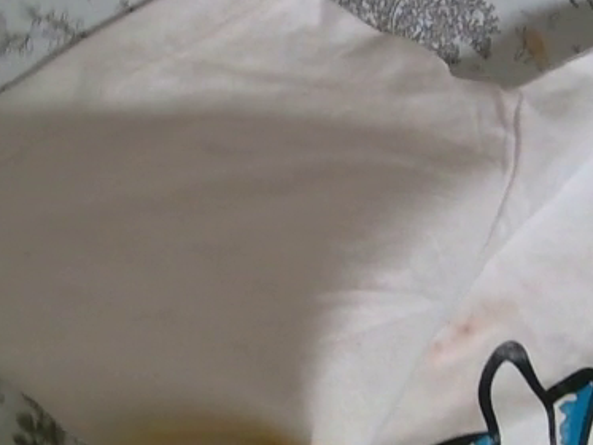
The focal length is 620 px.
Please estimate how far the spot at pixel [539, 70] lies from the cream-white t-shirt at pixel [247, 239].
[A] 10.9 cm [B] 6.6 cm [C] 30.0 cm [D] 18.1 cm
D

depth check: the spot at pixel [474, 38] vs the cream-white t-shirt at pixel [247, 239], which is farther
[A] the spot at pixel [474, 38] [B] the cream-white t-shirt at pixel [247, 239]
A

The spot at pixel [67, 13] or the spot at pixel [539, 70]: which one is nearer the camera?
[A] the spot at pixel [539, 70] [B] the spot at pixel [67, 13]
B

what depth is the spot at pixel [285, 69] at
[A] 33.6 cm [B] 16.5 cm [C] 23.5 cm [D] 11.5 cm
C

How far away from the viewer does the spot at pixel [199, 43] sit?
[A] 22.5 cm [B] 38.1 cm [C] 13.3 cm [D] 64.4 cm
A

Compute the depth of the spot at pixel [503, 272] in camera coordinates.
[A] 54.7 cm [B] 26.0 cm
B

